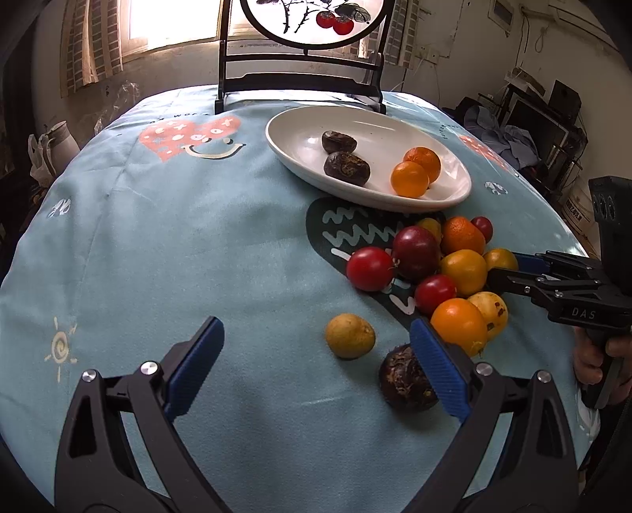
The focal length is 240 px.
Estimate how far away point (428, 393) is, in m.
0.098
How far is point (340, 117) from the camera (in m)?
0.340
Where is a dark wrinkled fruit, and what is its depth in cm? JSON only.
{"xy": [407, 379], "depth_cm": 10.6}
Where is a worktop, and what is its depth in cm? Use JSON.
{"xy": [178, 245], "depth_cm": 16.2}
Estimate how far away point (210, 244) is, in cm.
16.8
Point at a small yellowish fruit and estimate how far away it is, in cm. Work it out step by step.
Position in the image: (350, 336)
Edge pixels: (328, 346), (371, 325)
Size in the image = sqrt((371 - 328)^2 + (346 - 325)^2) = 48 px
Physical size: about 2.6 cm
Depth = focal length * physical size / size in the image = 240 * 2.6 / 48 = 13.0 cm
